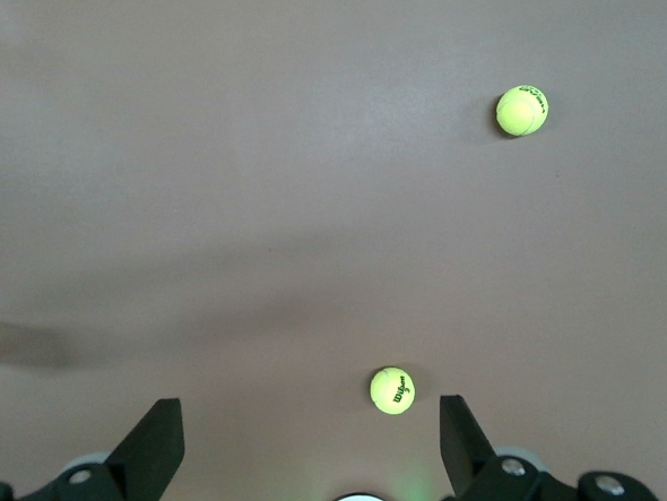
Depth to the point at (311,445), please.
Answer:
I'd estimate 74.1 cm.
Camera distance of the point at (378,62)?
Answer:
That's 62.0 cm.
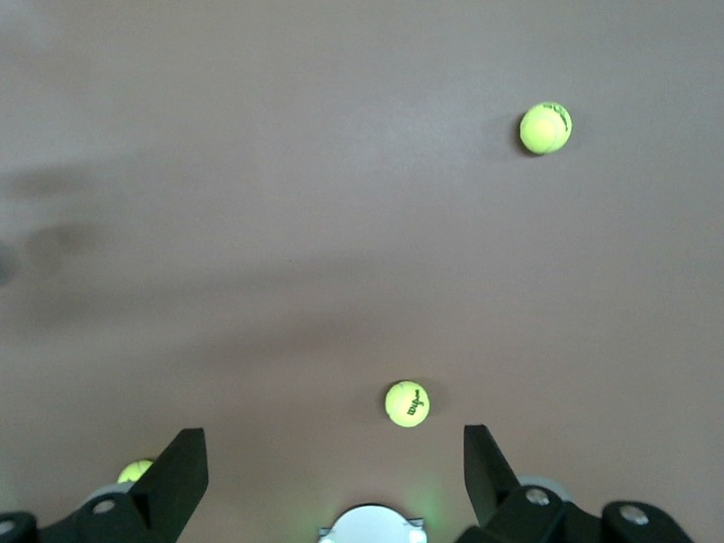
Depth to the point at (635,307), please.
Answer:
I'd estimate 68.8 cm.
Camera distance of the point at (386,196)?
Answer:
That's 65.9 cm.
